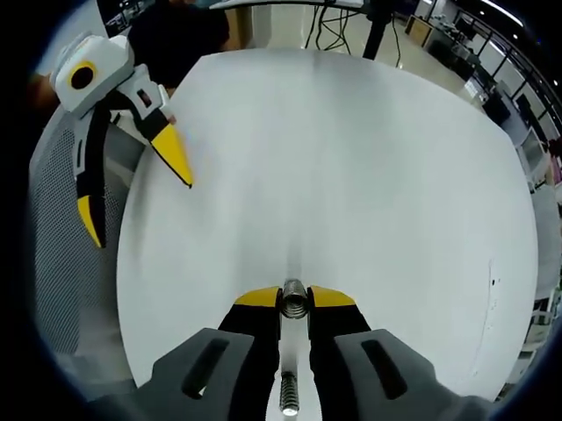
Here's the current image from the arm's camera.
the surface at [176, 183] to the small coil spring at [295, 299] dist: 0.178 m
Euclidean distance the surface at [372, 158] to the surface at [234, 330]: 0.218 m
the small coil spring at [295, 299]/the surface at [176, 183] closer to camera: the small coil spring at [295, 299]
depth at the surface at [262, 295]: 0.098 m
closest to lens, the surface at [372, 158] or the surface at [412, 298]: the surface at [412, 298]
